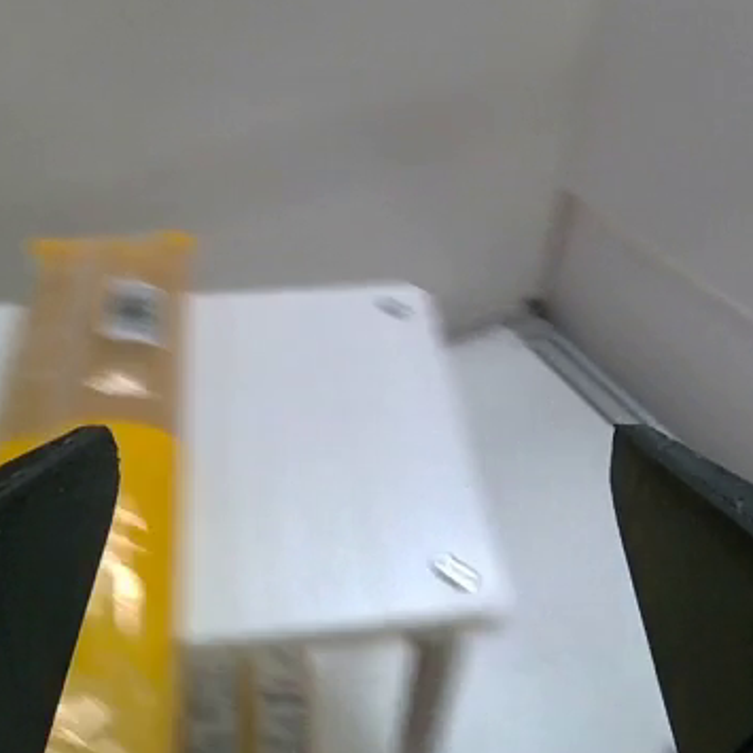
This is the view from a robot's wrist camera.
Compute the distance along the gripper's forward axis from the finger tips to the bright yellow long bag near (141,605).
0.029m
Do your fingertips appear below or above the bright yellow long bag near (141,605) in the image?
above
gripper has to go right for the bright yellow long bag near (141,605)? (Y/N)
N
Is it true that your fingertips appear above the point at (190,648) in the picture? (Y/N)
Y
